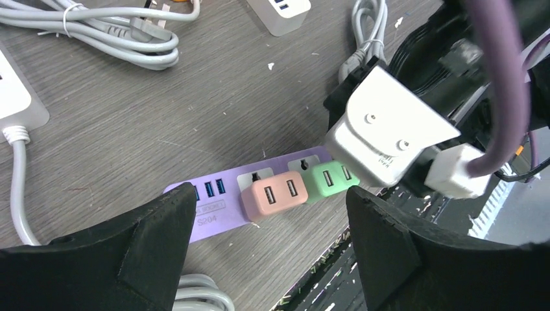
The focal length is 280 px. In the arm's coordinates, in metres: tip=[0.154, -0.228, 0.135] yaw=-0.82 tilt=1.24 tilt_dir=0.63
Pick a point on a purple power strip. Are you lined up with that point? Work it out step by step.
Purple power strip: pixel (220, 213)
Going straight down, the gripper lands at: (235, 214)
Error right in the picture ≈ -0.013 m
Error up in the picture ≈ 0.001 m
Picture right, in the arm's axes = (cos(yaw), sin(yaw)) = (cos(-0.82), sin(-0.82)) = (0.682, -0.731)
Picture up, in the arm's axes = (-sin(yaw), cos(yaw)) = (0.731, 0.682)
Move = error right × picture right + error up × picture up = -0.013 × (0.682, -0.731) + 0.001 × (0.731, 0.682) = (-0.008, 0.010) m
New position = tip + move = (0.154, -0.228) + (-0.008, 0.010) = (0.146, -0.218) m
Distance to move = √((-0.008)² + 0.010²) = 0.013 m
Lined up (within 0.02 m)? 0.013 < 0.02, so yes
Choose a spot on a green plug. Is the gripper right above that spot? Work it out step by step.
Green plug: pixel (327, 177)
Going straight down, the gripper lands at: (235, 214)
Error right in the picture ≈ 0.060 m
Error up in the picture ≈ 0.025 m
Picture right, in the arm's axes = (cos(yaw), sin(yaw)) = (cos(-0.82), sin(-0.82)) = (0.682, -0.731)
Picture up, in the arm's axes = (-sin(yaw), cos(yaw)) = (0.731, 0.682)
Move = error right × picture right + error up × picture up = 0.060 × (0.682, -0.731) + 0.025 × (0.731, 0.682) = (0.059, -0.027) m
New position = tip + move = (0.154, -0.228) + (0.059, -0.027) = (0.213, -0.255) m
Distance to move = √(0.059² + (-0.027)²) = 0.065 m
Lined up (within 0.02 m)? 0.065 ≥ 0.02, so no
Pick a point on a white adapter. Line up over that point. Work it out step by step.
White adapter: pixel (281, 14)
Going straight down, the gripper lands at: (235, 214)
Error right in the picture ≈ 0.036 m
Error up in the picture ≈ 0.216 m
Picture right, in the arm's axes = (cos(yaw), sin(yaw)) = (cos(-0.82), sin(-0.82)) = (0.682, -0.731)
Picture up, in the arm's axes = (-sin(yaw), cos(yaw)) = (0.731, 0.682)
Move = error right × picture right + error up × picture up = 0.036 × (0.682, -0.731) + 0.216 × (0.731, 0.682) = (0.182, 0.121) m
New position = tip + move = (0.154, -0.228) + (0.182, 0.121) = (0.336, -0.107) m
Distance to move = √(0.182² + 0.121²) = 0.219 m
Already lined up (within 0.02 m)? 0.219 ≥ 0.02, so no
